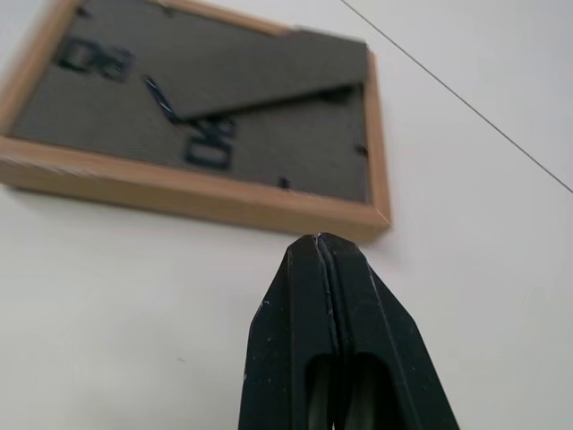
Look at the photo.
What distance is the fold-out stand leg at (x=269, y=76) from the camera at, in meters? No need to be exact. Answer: Around 0.19 m.
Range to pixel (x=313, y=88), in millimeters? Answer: Around 192 mm.
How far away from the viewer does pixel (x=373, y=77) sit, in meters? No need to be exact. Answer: Around 0.22 m.
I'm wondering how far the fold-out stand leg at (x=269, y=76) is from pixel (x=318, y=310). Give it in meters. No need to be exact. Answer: Around 0.15 m.
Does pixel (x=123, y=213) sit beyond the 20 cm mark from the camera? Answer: No.
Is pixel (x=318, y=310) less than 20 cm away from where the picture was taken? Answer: Yes.
